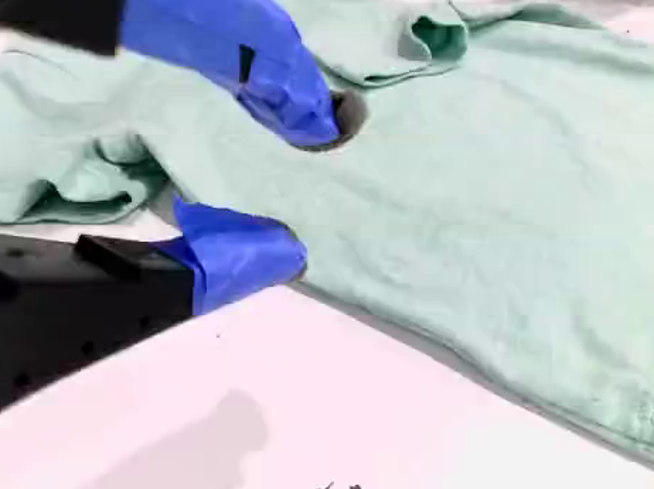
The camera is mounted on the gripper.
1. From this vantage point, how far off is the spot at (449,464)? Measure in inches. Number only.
6.2
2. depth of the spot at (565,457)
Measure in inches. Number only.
6.2
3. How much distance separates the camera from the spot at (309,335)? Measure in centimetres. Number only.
19.4
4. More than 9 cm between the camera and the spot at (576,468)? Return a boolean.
true
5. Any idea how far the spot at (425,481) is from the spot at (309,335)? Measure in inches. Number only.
2.4
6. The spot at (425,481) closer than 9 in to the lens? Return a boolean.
true
